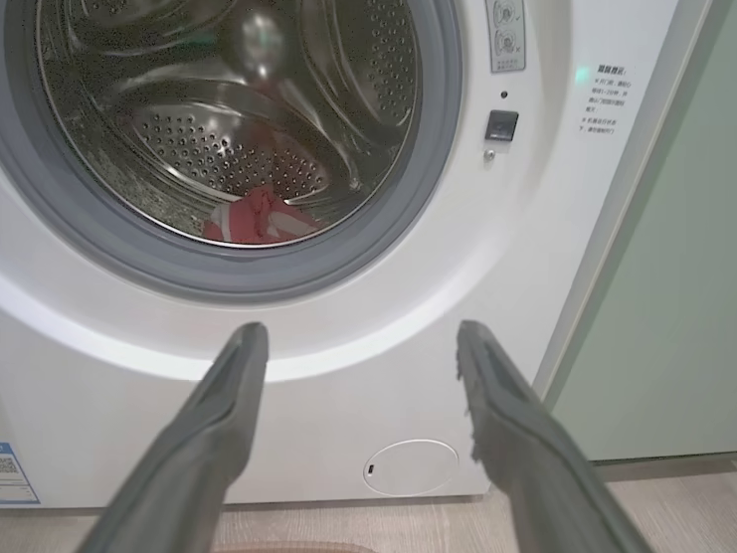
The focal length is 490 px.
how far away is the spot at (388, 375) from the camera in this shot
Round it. around 48cm
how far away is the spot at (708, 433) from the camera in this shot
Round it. around 62cm
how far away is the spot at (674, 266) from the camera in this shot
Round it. around 45cm
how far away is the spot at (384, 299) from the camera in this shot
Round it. around 45cm
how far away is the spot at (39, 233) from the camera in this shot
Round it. around 38cm
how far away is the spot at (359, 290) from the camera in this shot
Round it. around 45cm
